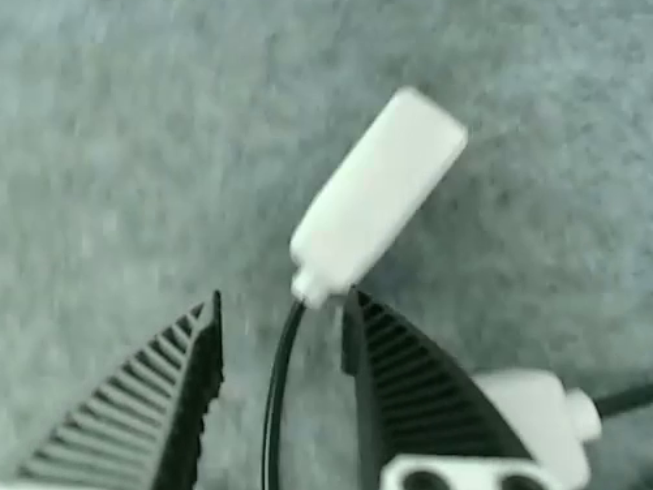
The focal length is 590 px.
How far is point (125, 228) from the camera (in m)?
0.170
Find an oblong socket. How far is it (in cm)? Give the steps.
Pixel: (381, 190)
Edge pixels: (295, 294), (439, 108)
Size in the image = √((439 − 295)² + (294 − 108)²) = 235 px
Physical size ≈ 5.9 cm
Distance from the camera = focal length × physical size ÷ size in the image = 590 × 5.9 ÷ 235 = 14.8 cm
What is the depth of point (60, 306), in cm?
16.7
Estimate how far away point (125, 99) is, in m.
0.176
